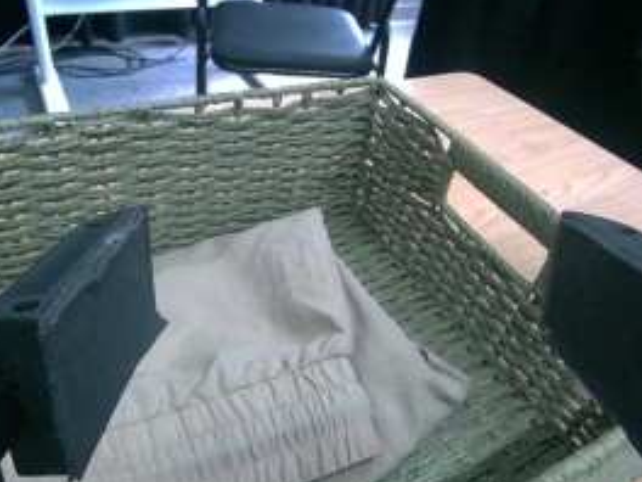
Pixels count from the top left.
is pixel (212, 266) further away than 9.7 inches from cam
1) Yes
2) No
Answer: 1
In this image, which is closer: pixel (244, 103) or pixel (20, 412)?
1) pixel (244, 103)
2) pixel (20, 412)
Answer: 2
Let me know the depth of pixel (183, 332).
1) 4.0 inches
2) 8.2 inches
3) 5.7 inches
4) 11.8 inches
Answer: 4
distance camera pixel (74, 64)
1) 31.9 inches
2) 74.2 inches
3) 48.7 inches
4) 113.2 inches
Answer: 2
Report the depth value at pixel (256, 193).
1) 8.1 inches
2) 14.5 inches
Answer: 2
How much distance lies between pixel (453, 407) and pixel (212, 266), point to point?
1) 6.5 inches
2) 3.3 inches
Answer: 1
